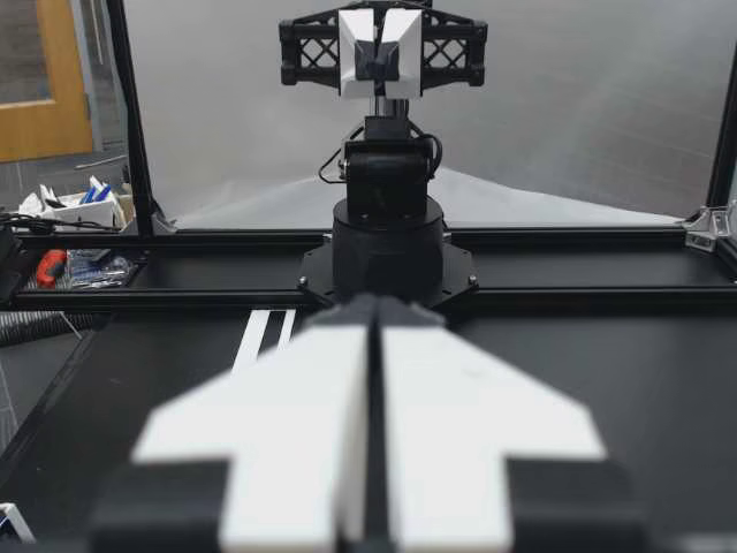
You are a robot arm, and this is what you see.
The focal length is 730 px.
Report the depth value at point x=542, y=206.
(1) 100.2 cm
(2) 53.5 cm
1
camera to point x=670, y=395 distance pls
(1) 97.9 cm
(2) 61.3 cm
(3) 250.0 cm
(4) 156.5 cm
2
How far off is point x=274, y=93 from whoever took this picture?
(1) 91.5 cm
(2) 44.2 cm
1
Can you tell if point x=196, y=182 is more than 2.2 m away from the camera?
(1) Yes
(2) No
2
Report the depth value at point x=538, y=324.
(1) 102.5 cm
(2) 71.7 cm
2
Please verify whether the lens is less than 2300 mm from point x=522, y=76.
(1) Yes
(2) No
1
